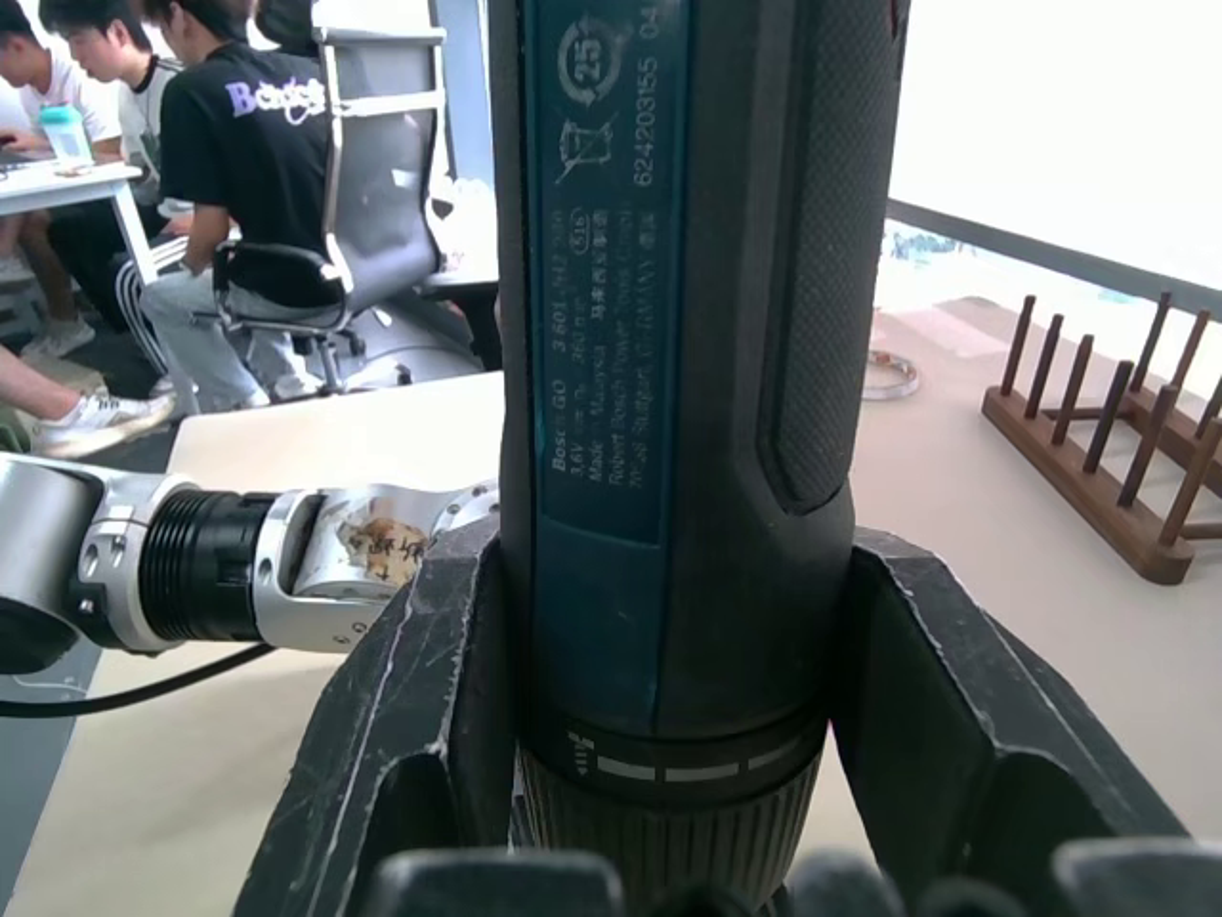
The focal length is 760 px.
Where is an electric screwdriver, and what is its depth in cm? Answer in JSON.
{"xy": [694, 151], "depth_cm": 5.8}
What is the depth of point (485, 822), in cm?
6.5
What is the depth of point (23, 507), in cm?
26.2
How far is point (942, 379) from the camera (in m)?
0.645
